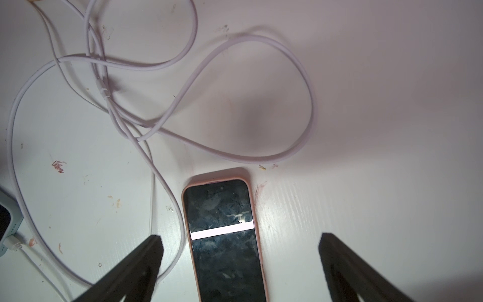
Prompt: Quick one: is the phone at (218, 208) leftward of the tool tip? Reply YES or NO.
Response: YES.

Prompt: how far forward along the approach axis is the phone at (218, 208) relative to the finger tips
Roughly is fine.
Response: Looks like 0.07 m.

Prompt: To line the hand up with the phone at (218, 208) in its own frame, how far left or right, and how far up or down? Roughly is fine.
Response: It's 0.02 m to the left and 0.04 m down.

